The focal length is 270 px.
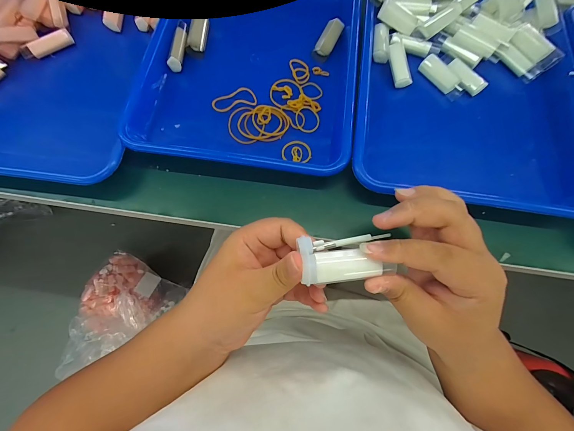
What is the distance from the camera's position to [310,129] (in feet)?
1.022

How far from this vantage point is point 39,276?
3.725ft

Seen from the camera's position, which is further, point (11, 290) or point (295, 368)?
point (11, 290)

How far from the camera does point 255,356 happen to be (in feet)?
0.867

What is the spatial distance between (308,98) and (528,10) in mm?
310

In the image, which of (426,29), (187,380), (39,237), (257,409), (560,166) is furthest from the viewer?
(39,237)

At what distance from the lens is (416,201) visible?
18.6 cm

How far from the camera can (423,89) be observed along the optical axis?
1.083 ft

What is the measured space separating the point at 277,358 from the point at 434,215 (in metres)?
0.195

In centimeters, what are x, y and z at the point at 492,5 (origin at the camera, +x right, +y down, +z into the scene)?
(25.1, -25.6, 32.5)

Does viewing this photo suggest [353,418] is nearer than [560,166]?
Yes

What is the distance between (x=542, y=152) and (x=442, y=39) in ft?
0.589

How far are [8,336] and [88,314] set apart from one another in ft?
2.160

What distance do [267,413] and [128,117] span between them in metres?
0.308

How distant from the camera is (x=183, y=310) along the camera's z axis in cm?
21.0

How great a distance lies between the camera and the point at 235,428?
0.186 m

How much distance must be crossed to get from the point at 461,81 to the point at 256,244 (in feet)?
1.014

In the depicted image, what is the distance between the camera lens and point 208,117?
311mm

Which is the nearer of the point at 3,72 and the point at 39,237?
the point at 3,72

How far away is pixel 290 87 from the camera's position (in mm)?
324

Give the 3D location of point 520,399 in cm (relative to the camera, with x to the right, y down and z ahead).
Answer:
(21.0, 16.6, 24.0)

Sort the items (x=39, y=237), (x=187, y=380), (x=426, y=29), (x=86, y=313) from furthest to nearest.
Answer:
(x=39, y=237)
(x=86, y=313)
(x=426, y=29)
(x=187, y=380)

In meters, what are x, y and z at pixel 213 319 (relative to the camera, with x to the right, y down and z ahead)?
(-0.055, 0.078, 0.200)
